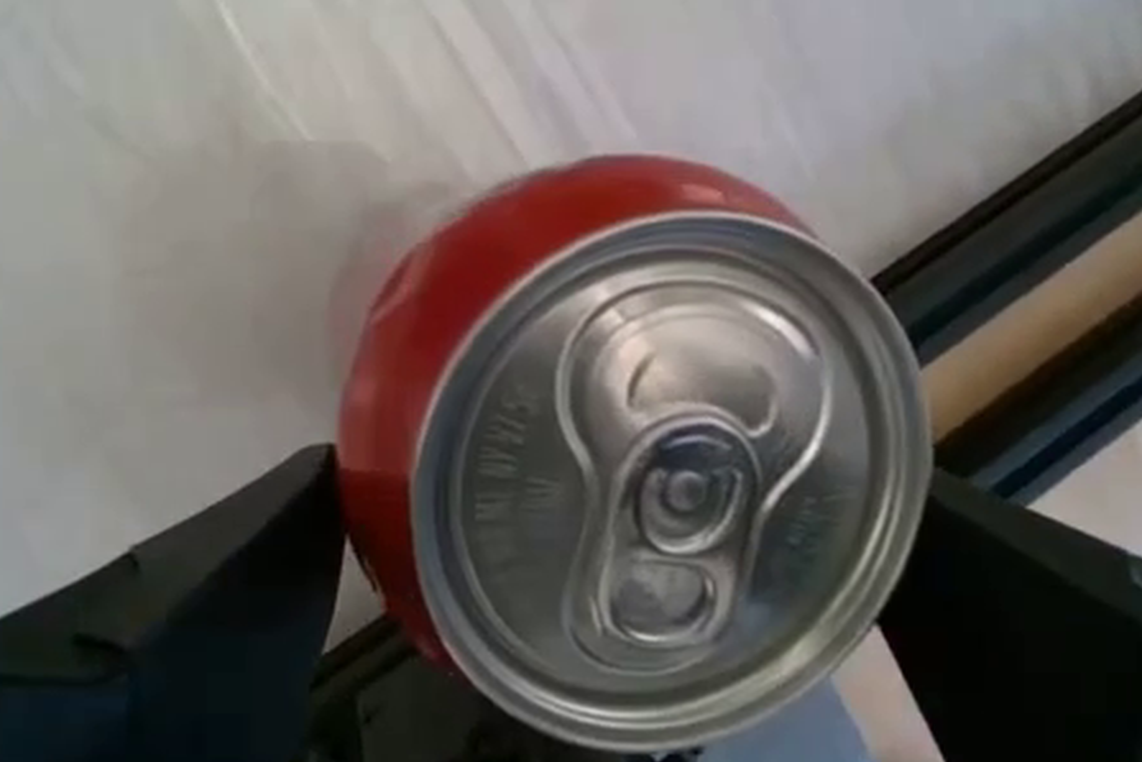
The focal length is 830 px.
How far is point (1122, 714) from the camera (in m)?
0.067
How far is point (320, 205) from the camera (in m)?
0.184
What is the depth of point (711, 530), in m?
0.080
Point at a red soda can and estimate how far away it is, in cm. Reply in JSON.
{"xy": [632, 441], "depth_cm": 7.7}
